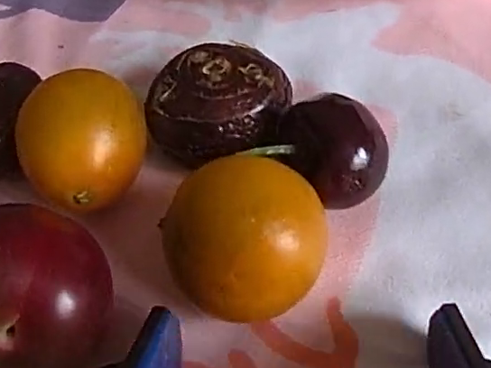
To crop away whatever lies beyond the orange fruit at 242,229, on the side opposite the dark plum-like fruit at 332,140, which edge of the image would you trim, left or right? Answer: left
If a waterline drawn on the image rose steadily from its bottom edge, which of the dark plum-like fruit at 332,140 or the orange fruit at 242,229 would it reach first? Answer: the orange fruit
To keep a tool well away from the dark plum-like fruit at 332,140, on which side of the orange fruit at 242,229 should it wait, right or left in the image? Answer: left
